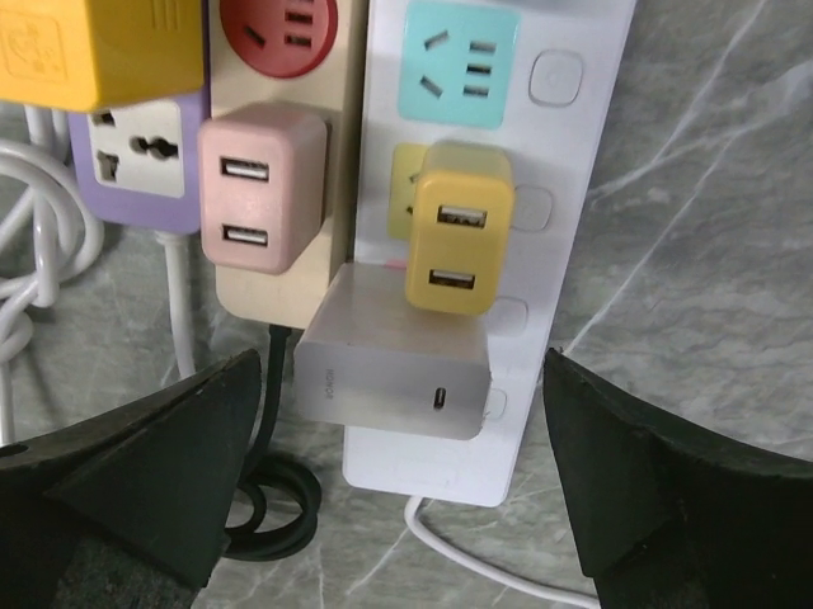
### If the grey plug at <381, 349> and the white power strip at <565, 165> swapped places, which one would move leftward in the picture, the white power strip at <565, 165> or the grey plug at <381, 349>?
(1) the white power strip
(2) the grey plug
(1)

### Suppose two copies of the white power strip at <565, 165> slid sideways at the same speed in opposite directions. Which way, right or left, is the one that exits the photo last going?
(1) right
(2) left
(2)

